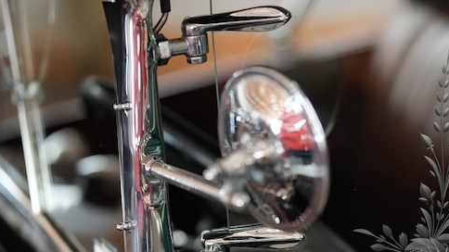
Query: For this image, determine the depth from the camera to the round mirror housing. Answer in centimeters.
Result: 76.8
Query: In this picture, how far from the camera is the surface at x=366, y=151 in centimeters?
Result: 98.6
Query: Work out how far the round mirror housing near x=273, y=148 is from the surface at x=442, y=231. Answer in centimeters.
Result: 27.0
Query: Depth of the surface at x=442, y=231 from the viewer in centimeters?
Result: 99.3
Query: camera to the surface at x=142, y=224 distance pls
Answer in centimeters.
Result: 92.9
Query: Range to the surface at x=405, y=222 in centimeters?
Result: 98.8
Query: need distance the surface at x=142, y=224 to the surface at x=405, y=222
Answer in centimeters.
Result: 22.5
